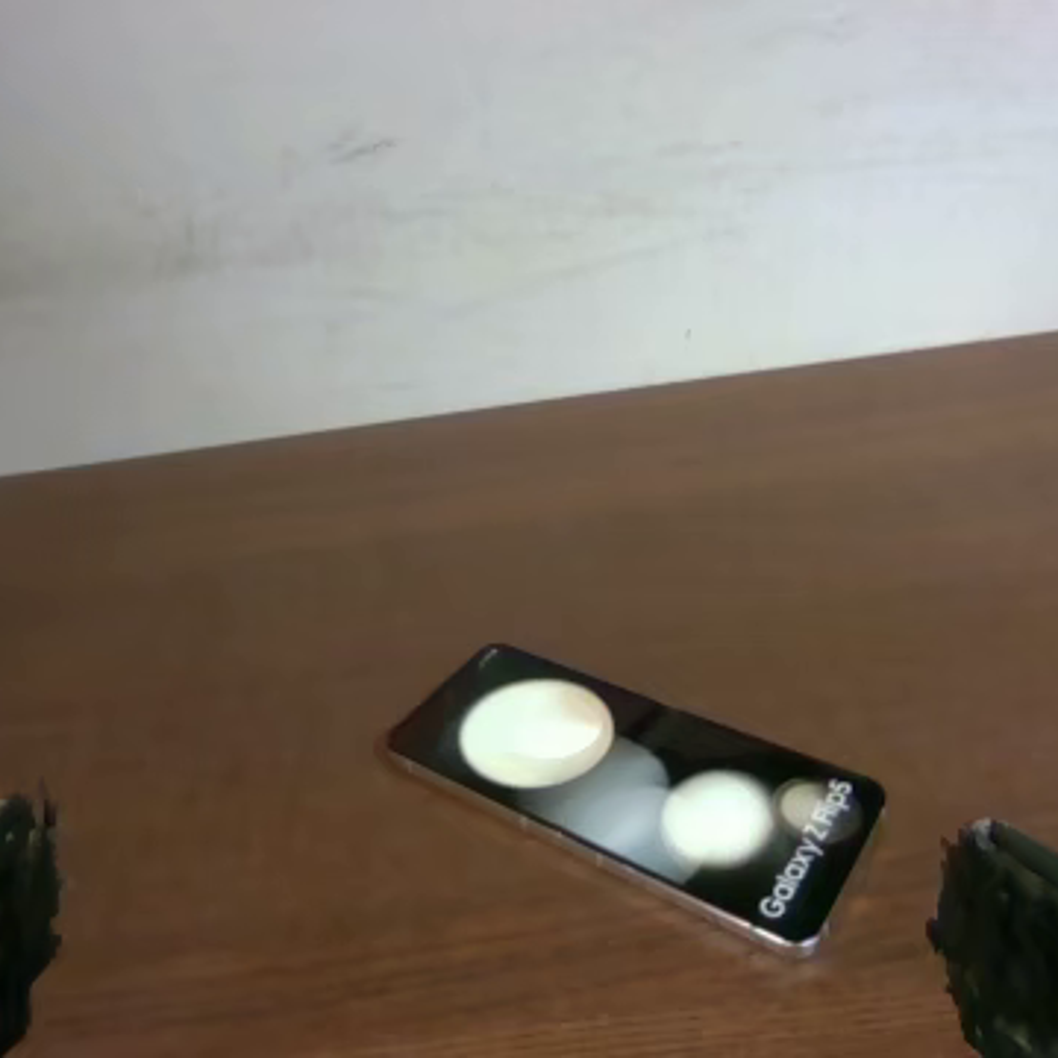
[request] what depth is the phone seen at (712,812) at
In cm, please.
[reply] About 30.7 centimetres.
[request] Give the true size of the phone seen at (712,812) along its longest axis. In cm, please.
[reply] It's 16.3 centimetres long.
